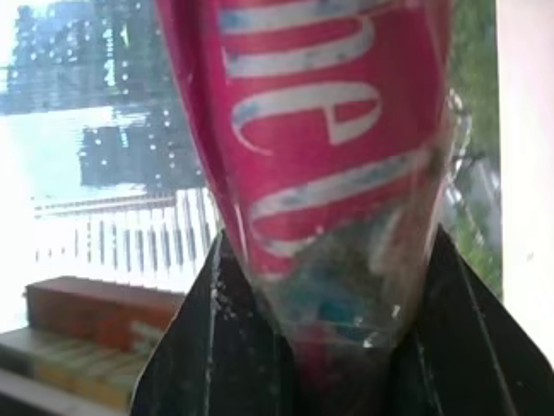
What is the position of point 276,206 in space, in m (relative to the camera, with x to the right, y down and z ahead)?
(0.000, 0.000, 0.060)

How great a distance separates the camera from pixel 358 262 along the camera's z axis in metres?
0.062

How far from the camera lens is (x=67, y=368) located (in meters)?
0.391

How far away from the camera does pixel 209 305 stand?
2.61 inches

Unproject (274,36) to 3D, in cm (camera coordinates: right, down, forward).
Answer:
(0.0, -1.5, 5.7)

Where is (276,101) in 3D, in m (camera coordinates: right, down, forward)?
(0.000, -0.009, 0.058)

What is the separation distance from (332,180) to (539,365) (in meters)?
0.027

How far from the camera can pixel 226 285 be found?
0.222ft

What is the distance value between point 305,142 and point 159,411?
0.027 m

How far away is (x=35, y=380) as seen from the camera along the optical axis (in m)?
0.403

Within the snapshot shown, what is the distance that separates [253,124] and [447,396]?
1.14 inches

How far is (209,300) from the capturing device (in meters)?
0.067

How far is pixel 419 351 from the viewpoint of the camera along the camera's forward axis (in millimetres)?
63

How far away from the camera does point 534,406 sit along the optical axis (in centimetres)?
6.1

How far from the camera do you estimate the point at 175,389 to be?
0.061m
